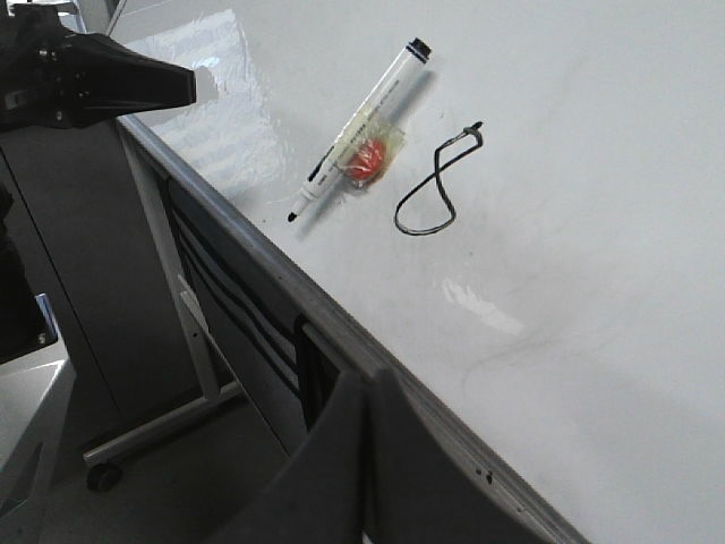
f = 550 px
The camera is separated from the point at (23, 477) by 18 inches.
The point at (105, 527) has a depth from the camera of 48 inches.
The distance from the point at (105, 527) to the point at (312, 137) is 47 inches.
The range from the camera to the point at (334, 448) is 3 inches.
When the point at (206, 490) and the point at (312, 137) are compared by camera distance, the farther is the point at (206, 490).
